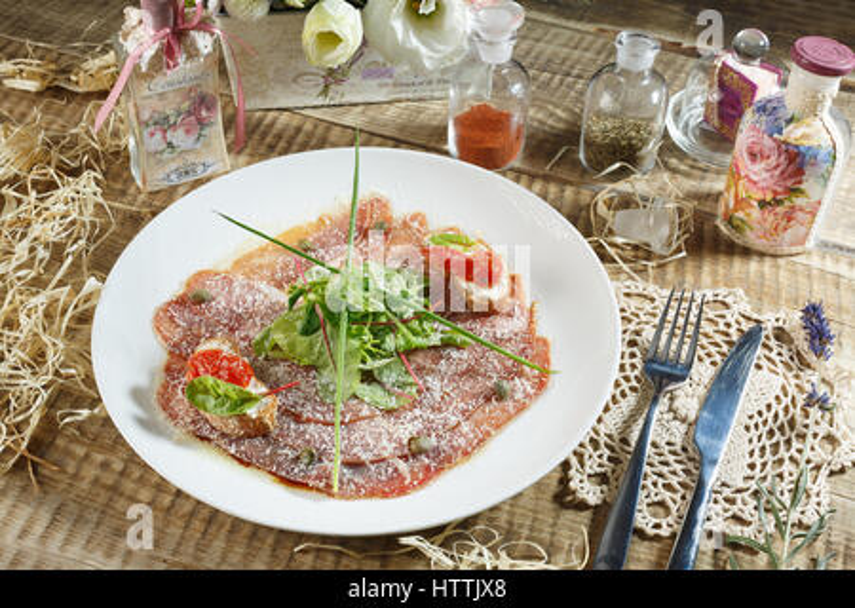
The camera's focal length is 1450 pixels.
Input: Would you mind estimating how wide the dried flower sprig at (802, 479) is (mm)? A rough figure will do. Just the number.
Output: 42
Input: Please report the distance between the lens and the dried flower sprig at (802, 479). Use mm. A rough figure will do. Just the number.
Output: 792
